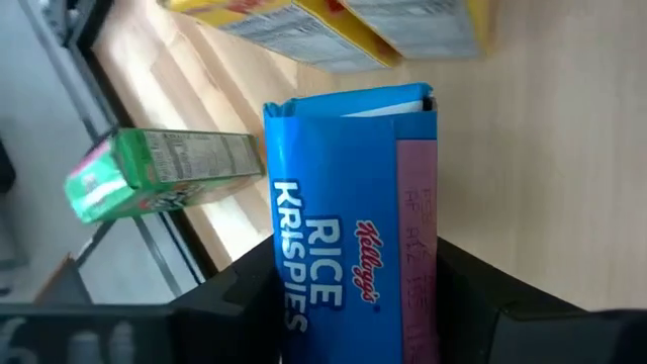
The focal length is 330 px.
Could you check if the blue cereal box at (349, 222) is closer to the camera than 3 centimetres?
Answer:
no
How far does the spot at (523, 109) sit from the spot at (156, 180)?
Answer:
approx. 0.210 metres
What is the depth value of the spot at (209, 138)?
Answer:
approx. 0.252 metres
